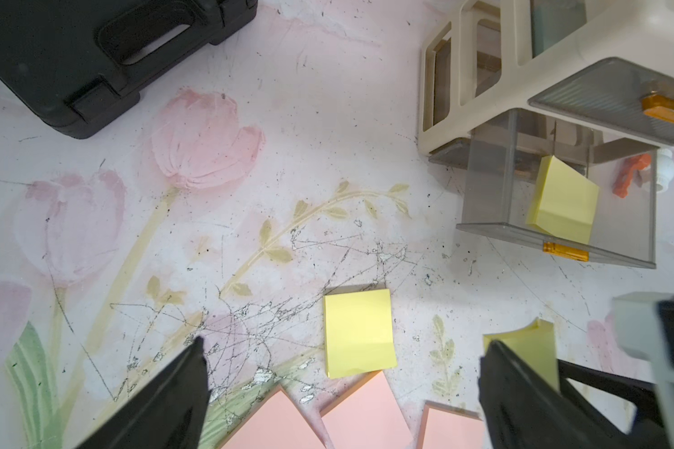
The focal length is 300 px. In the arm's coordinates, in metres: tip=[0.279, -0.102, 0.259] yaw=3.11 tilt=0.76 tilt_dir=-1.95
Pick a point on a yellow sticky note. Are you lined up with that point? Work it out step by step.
Yellow sticky note: at (358, 321)
Spot straight below the gripper: (276, 294)
Error right in the image ≈ 0.088 m
Error up in the image ≈ -0.028 m
Image right, in the arm's axes = (cos(yaw), sin(yaw)) = (cos(3.11), sin(3.11)) = (-1.000, 0.032)
Image up, in the arm's axes = (-sin(yaw), cos(yaw)) = (-0.032, -1.000)
Move = error right * image right + error up * image up = 0.088 * (-1.000, 0.032) + (-0.028) * (-0.032, -1.000) = (-0.087, 0.031) m
Target = tip + move = (0.279, -0.102) + (-0.087, 0.031) = (0.192, -0.071) m
Distance to move = sqrt((-0.087)^2 + 0.031^2) = 0.092 m
Lined up (within 0.02 m)? 0.092 >= 0.02, so no
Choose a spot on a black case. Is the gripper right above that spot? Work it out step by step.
Black case: at (54, 1)
Spot straight below the gripper: (276, 294)
Error right in the image ≈ -0.196 m
Error up in the image ≈ 0.229 m
Image right, in the arm's axes = (cos(yaw), sin(yaw)) = (cos(3.11), sin(3.11)) = (-1.000, 0.032)
Image up, in the arm's axes = (-sin(yaw), cos(yaw)) = (-0.032, -1.000)
Move = error right * image right + error up * image up = -0.196 * (-1.000, 0.032) + 0.229 * (-0.032, -1.000) = (0.189, -0.235) m
Target = tip + move = (0.279, -0.102) + (0.189, -0.235) = (0.468, -0.337) m
Distance to move = sqrt(0.189^2 + (-0.235)^2) = 0.302 m
Lined up (within 0.02 m)? 0.302 >= 0.02, so no
